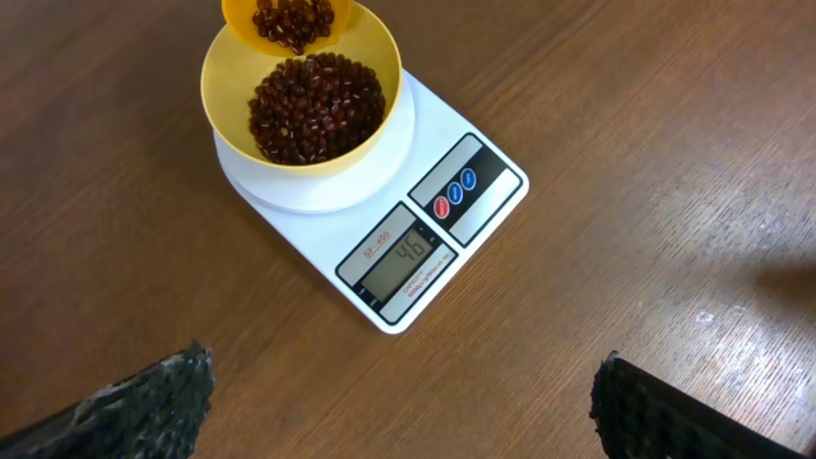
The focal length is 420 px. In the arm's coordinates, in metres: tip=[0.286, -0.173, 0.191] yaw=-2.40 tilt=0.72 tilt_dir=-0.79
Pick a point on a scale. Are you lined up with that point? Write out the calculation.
Scale: pixel (389, 222)
Where the gripper would land if lowered straight down: (414, 354)
Error right in the picture ≈ -0.019 m
Error up in the picture ≈ 0.089 m
Picture right, in the arm's axes = (cos(yaw), sin(yaw)) = (cos(-2.40), sin(-2.40)) = (-0.737, -0.675)
Picture up, in the arm's axes = (-sin(yaw), cos(yaw)) = (0.675, -0.737)
Move = error right × picture right + error up × picture up = -0.019 × (-0.737, -0.675) + 0.089 × (0.675, -0.737) = (0.074, -0.053) m
New position = tip + move = (0.286, -0.173) + (0.074, -0.053) = (0.360, -0.226) m
Length of the move = √(0.074² + (-0.053)²) = 0.091 m
Lined up (within 0.02 m)? 0.091 ≥ 0.02, so no
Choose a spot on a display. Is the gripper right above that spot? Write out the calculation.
Display: pixel (409, 253)
Where the gripper would land if lowered straight down: (414, 354)
Error right in the picture ≈ -0.004 m
Error up in the picture ≈ 0.068 m
Picture right, in the arm's axes = (cos(yaw), sin(yaw)) = (cos(-2.40), sin(-2.40)) = (-0.737, -0.675)
Picture up, in the arm's axes = (-sin(yaw), cos(yaw)) = (0.675, -0.737)
Move = error right × picture right + error up × picture up = -0.004 × (-0.737, -0.675) + 0.068 × (0.675, -0.737) = (0.049, -0.047) m
New position = tip + move = (0.286, -0.173) + (0.049, -0.047) = (0.335, -0.220) m
Length of the move = √(0.049² + (-0.047)²) = 0.068 m
Lined up (within 0.02 m)? 0.068 ≥ 0.02, so no
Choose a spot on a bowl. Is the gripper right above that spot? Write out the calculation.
Bowl: pixel (239, 65)
Where the gripper would land if lowered straight down: (414, 354)
Error right in the picture ≈ -0.116 m
Error up in the picture ≈ 0.182 m
Picture right, in the arm's axes = (cos(yaw), sin(yaw)) = (cos(-2.40), sin(-2.40)) = (-0.737, -0.675)
Picture up, in the arm's axes = (-sin(yaw), cos(yaw)) = (0.675, -0.737)
Move = error right × picture right + error up × picture up = -0.116 × (-0.737, -0.675) + 0.182 × (0.675, -0.737) = (0.208, -0.056) m
New position = tip + move = (0.286, -0.173) + (0.208, -0.056) = (0.494, -0.229) m
Length of the move = √(0.208² + (-0.056)²) = 0.215 m
Lined up (within 0.02 m)? 0.215 ≥ 0.02, so no
